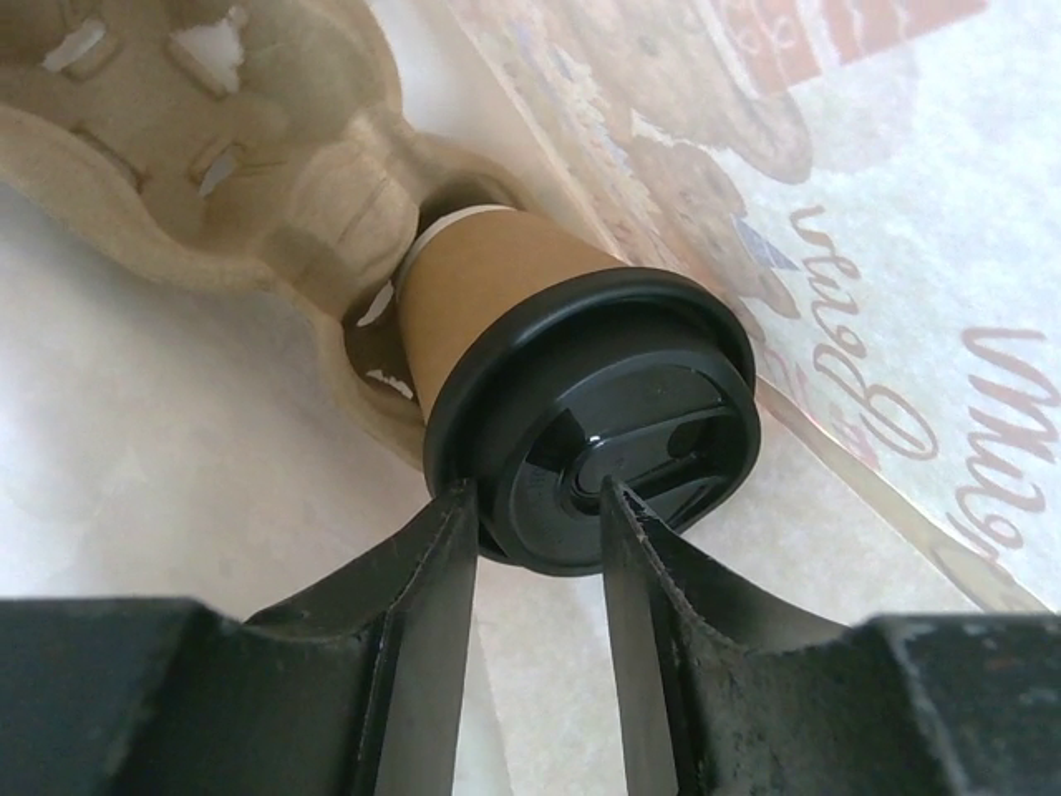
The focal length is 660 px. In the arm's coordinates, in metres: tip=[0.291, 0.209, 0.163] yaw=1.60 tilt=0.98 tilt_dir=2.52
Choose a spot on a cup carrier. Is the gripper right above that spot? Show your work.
Cup carrier: pixel (184, 151)
Going straight down, the gripper lands at: (532, 485)
Gap right in the image ~ -0.036 m
Gap up in the image ~ 0.090 m
Image right, in the arm's axes = (cos(yaw), sin(yaw)) = (cos(1.60), sin(1.60)) = (-0.029, 1.000)
Image up, in the arm's axes = (-sin(yaw), cos(yaw)) = (-1.000, -0.029)
Move = gap right * image right + gap up * image up = -0.036 * (-0.029, 1.000) + 0.090 * (-1.000, -0.029) = (-0.089, -0.039) m
Target = tip + move = (0.291, 0.209) + (-0.089, -0.039) = (0.202, 0.170) m
Distance to move = sqrt((-0.089)**2 + (-0.039)**2) = 0.097 m
Lined up (within 0.02 m)? 0.097 >= 0.02, so no
